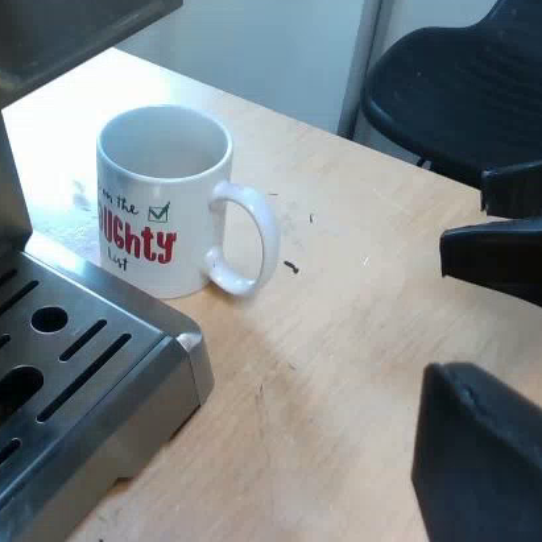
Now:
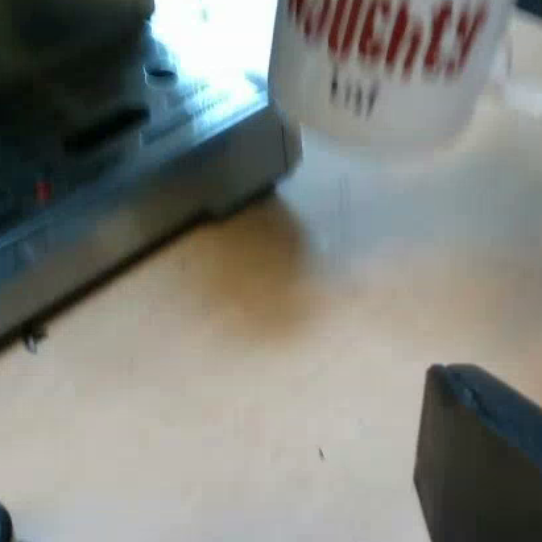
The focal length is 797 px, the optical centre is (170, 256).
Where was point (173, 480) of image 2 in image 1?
out of view
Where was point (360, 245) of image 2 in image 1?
[289, 479]
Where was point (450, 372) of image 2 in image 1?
on the gripper
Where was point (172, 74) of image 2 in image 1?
[60, 315]
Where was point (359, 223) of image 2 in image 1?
[283, 448]
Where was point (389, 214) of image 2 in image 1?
[313, 430]
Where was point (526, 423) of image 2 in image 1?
on the gripper
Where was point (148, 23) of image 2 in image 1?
[26, 244]
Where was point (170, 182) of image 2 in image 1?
[77, 468]
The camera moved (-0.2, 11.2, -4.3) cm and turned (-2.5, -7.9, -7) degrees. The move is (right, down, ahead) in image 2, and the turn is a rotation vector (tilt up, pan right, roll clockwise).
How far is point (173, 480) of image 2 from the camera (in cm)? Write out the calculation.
Match in image 1: out of view, so can't triangulate
Depth ≈ 33.8 cm
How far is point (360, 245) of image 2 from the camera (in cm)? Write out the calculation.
Match in image 1: (289, 479)
Lens distortion: small
With the camera's turn undone = (289, 479) rotated by (2.5, 7.9, 7) degrees = (375, 467)
Disparity in y = 467 - 245 = 222 px
Pixels from centre = 467 - 256 = 211 px
Depth = (focal length × move down - pixels from centre × move ahead) / disparity = (797 × 11.2 - 211 × (-4.3)) / 222 = (8926.4 - (-907.3)) / 222 = 9833.7 / 222 = 44.3 cm
